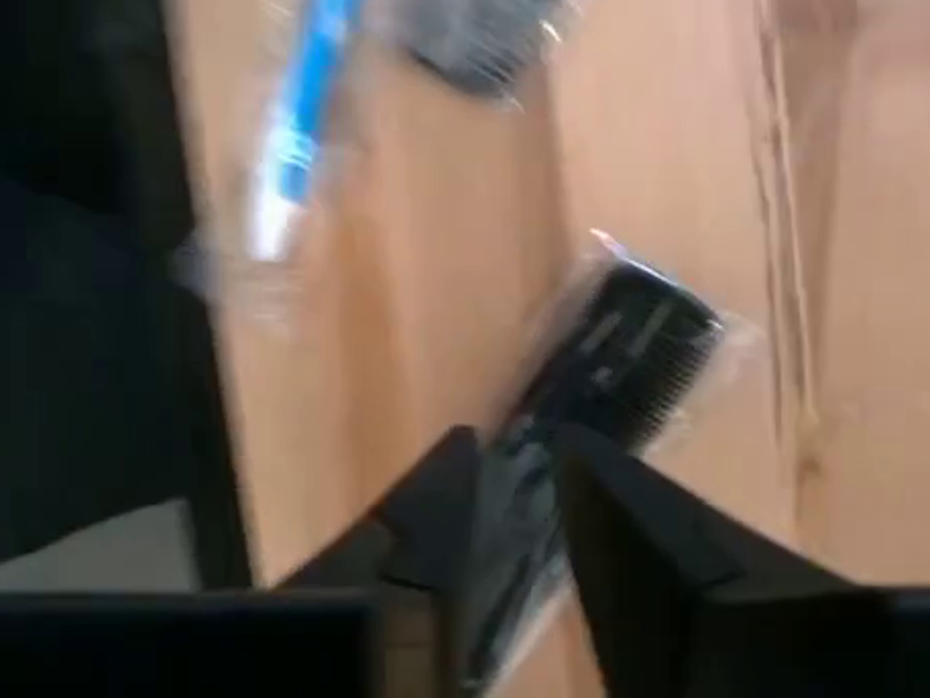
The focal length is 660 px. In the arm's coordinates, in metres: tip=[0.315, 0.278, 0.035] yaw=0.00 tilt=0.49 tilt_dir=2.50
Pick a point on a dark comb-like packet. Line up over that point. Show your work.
Dark comb-like packet: at (625, 365)
Going straight down, the gripper lands at: (565, 417)
Error right in the image: about 0.011 m
Error up in the image: about 0.011 m
Image right, in the arm's axes = (cos(yaw), sin(yaw)) = (cos(0.00), sin(0.00)) = (1.000, 0.000)
Image up, in the arm's axes = (-sin(yaw), cos(yaw)) = (0.000, 1.000)
Move = error right * image right + error up * image up = 0.011 * (1.000, 0.000) + 0.011 * (0.000, 1.000) = (0.011, 0.011) m
New position = tip + move = (0.315, 0.278) + (0.011, 0.011) = (0.326, 0.289) m
Length of the move = sqrt(0.011^2 + 0.011^2) = 0.016 m
Lined up to begin with (within 0.02 m)? 0.016 < 0.02, so yes
